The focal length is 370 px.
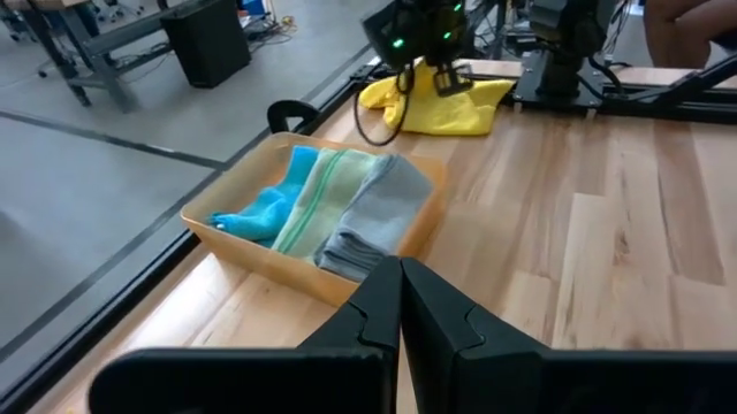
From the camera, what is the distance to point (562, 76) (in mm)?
565

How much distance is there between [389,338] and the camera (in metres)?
0.06

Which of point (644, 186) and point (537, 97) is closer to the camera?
point (644, 186)

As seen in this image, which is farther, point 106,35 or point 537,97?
point 106,35

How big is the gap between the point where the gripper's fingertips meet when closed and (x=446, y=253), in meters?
0.31

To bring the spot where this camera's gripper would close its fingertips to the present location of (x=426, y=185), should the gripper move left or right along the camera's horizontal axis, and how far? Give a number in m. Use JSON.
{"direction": "right", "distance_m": 0.049}

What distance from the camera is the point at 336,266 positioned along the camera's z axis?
346 millimetres

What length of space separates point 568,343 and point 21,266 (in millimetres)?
2406

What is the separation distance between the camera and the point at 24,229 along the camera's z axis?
79.79 inches

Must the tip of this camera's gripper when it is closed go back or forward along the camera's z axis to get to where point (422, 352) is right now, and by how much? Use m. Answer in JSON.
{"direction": "back", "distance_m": 0.031}

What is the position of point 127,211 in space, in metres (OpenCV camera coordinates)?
(-1.341, 0.005, 2.032)

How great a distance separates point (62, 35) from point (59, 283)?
2358 millimetres

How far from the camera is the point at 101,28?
2910 millimetres

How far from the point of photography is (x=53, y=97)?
11.579ft

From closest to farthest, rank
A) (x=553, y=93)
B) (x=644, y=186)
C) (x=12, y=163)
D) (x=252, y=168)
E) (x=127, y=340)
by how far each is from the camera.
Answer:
(x=127, y=340) → (x=644, y=186) → (x=252, y=168) → (x=553, y=93) → (x=12, y=163)

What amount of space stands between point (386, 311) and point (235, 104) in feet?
10.22

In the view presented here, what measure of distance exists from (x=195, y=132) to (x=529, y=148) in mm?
2594

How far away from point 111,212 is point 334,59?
2.18 m

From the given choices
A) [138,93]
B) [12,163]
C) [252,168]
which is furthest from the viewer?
[138,93]

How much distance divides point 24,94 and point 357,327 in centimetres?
513.3

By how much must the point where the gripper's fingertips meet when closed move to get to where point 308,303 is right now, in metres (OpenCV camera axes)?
(-0.075, 0.076, 0.272)

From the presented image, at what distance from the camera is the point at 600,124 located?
0.55 m

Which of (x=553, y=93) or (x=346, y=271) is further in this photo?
(x=553, y=93)

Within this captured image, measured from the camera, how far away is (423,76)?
0.58 m

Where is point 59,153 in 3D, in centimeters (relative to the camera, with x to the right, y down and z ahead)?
(-223.8, -40.7, 264.5)

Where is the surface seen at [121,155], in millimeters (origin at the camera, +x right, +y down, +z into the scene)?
(-1698, -370, 2512)

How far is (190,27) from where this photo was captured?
285.0cm
